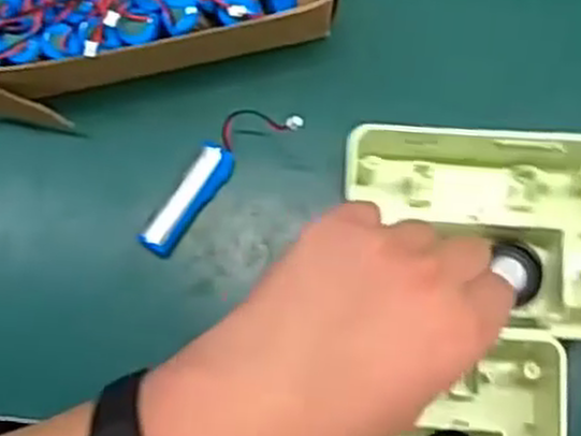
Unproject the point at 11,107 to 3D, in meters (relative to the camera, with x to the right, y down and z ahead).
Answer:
(-0.147, -0.058, 0.444)

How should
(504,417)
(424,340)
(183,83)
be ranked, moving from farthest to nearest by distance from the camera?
(183,83) > (504,417) > (424,340)

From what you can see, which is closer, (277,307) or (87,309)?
(277,307)

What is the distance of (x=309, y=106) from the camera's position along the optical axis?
0.507 meters

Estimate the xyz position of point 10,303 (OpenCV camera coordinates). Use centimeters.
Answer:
(-15.6, 4.8, 47.0)

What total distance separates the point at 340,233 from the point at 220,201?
159mm

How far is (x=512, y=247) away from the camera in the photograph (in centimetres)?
45.2

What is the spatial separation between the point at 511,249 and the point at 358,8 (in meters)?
0.174

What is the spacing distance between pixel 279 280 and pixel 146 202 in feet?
0.558

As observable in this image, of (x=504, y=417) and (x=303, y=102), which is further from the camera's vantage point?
(x=303, y=102)

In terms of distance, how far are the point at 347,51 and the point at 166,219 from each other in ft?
0.503

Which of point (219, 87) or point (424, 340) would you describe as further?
point (219, 87)

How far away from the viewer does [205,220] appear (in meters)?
0.491

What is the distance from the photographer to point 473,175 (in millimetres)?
467

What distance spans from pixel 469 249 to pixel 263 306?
0.323ft

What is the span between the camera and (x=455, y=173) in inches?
18.38

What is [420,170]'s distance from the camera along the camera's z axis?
46.4cm

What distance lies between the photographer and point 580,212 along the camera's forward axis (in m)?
0.461

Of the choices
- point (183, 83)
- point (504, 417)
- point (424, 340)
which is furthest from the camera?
point (183, 83)

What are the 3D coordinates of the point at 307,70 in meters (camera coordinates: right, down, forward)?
(0.011, -0.090, 0.505)

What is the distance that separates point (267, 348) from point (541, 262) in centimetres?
19.7

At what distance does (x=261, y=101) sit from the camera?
50.5 cm

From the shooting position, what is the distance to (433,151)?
0.443 m
